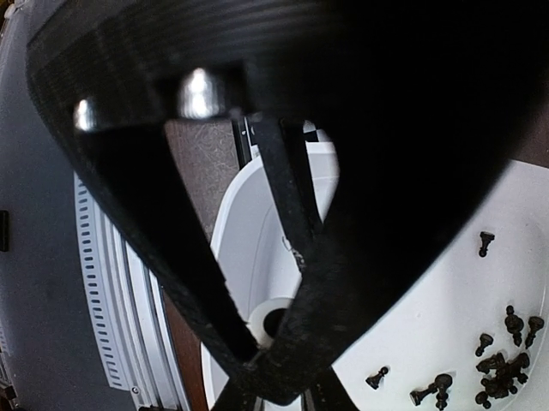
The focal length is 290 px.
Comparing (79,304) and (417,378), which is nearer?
(417,378)

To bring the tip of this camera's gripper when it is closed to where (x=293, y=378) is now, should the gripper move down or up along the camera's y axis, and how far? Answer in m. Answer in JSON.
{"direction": "up", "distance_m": 0.022}

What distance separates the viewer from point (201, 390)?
28.4cm

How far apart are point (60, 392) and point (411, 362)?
1.762 feet

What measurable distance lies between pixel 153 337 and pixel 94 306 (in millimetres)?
98

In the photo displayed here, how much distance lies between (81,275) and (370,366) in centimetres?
36.9

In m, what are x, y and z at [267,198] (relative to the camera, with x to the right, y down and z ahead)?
(-0.010, -0.004, 0.247)

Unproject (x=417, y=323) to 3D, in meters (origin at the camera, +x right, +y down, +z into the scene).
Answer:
(0.134, 0.116, 0.244)

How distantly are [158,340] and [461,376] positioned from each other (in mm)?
341

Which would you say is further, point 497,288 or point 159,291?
point 159,291

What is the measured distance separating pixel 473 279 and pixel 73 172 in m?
0.500

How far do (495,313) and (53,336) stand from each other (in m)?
0.593

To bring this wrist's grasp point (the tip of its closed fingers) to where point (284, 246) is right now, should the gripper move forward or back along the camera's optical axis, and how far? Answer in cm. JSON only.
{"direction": "forward", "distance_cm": 18.1}

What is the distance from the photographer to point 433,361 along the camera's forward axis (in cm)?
23.6

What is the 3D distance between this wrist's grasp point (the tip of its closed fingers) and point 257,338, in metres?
0.032

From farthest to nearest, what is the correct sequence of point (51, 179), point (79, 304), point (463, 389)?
1. point (51, 179)
2. point (79, 304)
3. point (463, 389)

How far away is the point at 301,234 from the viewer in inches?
3.64

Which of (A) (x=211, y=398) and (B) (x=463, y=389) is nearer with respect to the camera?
(A) (x=211, y=398)

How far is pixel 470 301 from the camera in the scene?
0.768 ft

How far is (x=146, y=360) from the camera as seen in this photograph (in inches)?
11.80

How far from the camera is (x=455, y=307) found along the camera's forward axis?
237mm

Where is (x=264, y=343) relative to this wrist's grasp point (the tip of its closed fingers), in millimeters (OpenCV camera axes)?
(-5, -19, -25)

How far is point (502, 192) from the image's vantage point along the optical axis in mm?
234

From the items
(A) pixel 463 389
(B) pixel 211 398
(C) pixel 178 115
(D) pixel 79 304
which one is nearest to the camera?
(C) pixel 178 115

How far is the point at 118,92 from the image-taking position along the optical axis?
0.102 ft

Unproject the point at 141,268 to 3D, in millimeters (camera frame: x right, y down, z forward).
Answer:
(-157, 75, 304)

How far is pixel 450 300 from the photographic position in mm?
239
